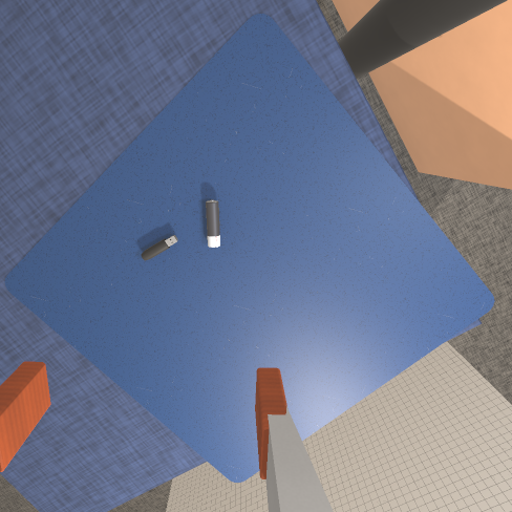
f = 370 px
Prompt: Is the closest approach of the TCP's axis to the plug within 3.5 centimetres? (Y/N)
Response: N

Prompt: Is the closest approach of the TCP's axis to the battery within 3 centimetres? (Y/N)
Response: Y

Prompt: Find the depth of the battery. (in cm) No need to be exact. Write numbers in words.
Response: Forty centimetres

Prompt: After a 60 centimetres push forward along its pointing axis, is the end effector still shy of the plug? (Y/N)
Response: N

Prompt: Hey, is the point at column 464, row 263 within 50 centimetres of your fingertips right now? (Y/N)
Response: Y

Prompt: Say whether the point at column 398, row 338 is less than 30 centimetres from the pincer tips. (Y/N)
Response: N

